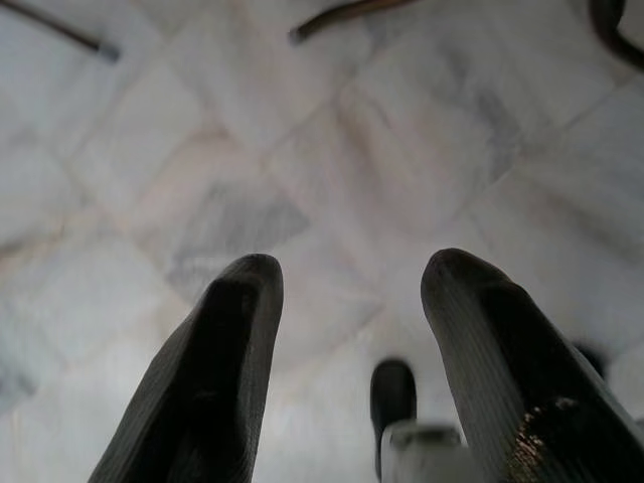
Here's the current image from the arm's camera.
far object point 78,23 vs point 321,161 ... point 78,23
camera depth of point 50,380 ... 69.6 cm
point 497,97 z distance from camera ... 70.1 cm
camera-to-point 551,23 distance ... 77.0 cm
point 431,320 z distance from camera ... 9.9 cm
